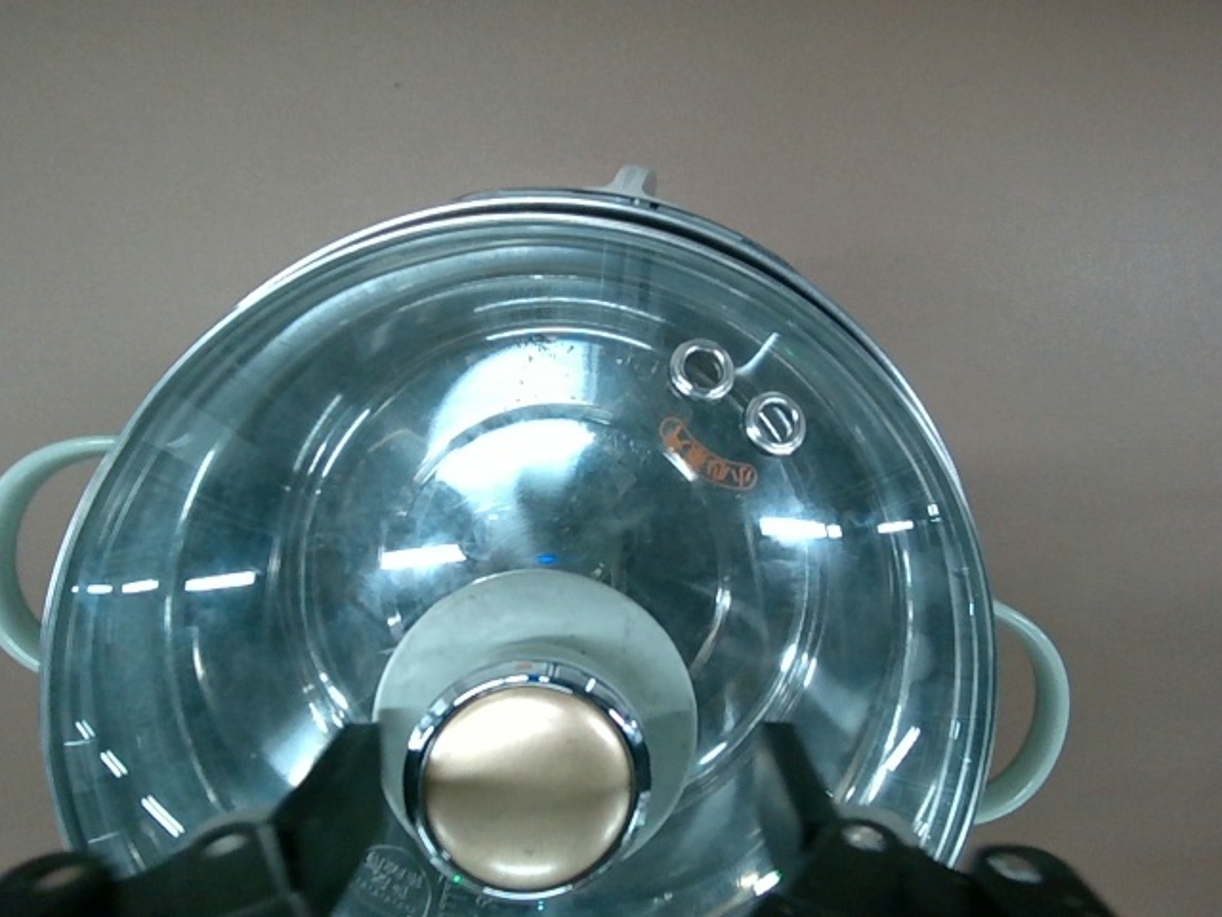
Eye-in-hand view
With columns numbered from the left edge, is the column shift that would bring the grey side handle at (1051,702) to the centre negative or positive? negative
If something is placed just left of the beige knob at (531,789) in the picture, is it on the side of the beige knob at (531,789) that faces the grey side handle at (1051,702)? no
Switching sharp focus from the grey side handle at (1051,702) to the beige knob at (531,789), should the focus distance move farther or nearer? nearer
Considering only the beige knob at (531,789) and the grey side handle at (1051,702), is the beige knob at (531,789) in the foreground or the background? the foreground
